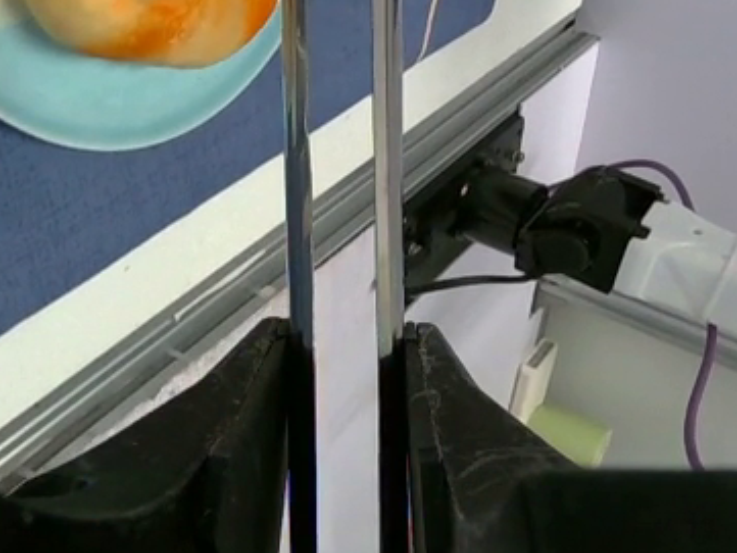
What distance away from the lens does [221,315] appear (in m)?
0.440

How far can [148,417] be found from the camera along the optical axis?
98 mm

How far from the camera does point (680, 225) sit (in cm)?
56.0

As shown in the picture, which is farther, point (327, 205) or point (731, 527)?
point (327, 205)

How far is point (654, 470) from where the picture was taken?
0.035 m

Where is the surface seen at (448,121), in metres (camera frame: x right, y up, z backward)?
(0.059, 0.115, -0.587)

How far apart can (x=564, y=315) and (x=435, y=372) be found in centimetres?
96.9

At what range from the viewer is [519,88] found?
678 mm

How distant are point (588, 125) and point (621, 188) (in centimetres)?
31.3

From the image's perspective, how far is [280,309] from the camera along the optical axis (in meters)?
0.481

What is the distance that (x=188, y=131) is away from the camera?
1.142 feet

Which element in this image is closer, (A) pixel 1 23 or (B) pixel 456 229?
(A) pixel 1 23

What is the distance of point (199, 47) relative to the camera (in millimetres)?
275

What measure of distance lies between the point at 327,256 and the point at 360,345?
0.122 metres

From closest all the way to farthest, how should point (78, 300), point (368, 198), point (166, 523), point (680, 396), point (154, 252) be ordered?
1. point (166, 523)
2. point (78, 300)
3. point (154, 252)
4. point (368, 198)
5. point (680, 396)

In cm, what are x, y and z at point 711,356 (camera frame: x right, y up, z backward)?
(24.1, -5.6, -56.1)

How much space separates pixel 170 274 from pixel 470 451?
317mm

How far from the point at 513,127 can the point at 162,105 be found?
1.389 feet

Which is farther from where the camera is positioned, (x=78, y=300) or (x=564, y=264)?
(x=564, y=264)

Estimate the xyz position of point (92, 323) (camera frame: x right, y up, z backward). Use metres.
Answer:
(-0.121, -0.020, -0.353)

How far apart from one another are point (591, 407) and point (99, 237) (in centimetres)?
91.1

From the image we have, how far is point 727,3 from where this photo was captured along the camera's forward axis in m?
0.722

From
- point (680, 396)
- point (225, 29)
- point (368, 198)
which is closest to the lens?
point (225, 29)
